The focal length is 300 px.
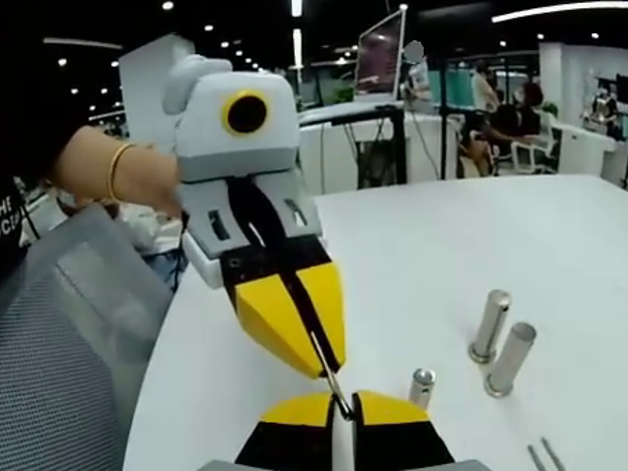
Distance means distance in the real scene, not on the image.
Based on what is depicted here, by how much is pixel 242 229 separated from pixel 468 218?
1.331 ft

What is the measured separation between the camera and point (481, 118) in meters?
2.101

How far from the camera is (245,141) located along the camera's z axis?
157 mm

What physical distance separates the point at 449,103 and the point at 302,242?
1.837 m

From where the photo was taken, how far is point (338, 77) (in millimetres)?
4865

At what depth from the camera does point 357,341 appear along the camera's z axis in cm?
24.8

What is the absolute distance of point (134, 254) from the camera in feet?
1.100

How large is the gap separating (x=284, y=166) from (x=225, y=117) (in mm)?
53

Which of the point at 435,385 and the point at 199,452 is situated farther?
the point at 435,385

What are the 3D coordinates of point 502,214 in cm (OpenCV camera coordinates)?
(32.6, -4.3, 43.6)

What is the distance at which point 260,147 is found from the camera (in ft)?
0.543

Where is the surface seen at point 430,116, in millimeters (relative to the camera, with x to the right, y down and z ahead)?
(833, -895, 1913)

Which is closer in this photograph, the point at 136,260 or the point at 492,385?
the point at 492,385

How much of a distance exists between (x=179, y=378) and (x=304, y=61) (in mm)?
5565

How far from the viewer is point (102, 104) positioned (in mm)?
3595

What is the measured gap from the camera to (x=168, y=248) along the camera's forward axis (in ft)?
2.891

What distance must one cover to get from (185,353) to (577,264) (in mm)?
496

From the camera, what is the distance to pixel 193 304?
0.327 metres

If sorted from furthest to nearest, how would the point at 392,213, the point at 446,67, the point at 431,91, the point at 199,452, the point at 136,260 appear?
1. the point at 431,91
2. the point at 446,67
3. the point at 392,213
4. the point at 136,260
5. the point at 199,452

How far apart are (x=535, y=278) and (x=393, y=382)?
227mm

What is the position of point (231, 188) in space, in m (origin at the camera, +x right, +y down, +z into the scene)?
(-0.050, -0.029, 0.173)

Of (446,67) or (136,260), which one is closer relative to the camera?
(136,260)

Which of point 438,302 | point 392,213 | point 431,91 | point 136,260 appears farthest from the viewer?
point 431,91
